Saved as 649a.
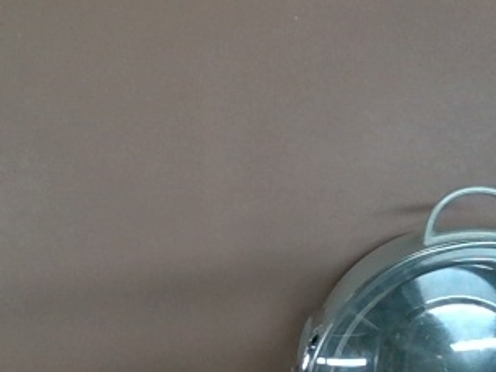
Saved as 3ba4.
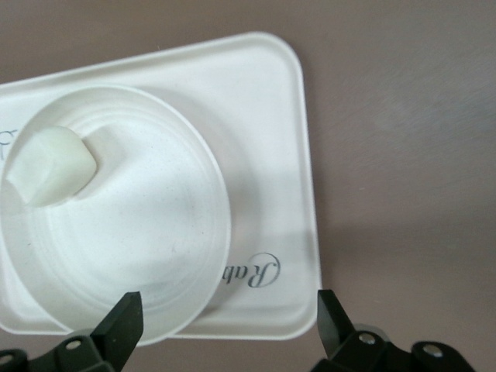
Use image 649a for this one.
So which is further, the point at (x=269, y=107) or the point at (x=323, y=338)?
the point at (x=269, y=107)
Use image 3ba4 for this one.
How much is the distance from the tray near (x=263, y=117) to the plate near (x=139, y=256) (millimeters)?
150 mm
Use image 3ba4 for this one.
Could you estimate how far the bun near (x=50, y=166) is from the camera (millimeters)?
211 mm
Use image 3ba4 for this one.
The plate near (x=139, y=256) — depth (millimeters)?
247 mm
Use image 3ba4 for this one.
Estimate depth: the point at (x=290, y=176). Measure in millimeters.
217 mm
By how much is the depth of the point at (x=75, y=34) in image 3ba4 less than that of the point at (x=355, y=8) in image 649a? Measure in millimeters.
307 mm
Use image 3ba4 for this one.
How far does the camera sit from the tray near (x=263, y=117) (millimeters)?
217 mm
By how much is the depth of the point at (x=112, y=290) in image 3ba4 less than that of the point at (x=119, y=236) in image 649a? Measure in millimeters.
328 mm
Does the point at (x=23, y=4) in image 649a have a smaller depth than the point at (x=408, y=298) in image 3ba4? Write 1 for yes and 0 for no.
0
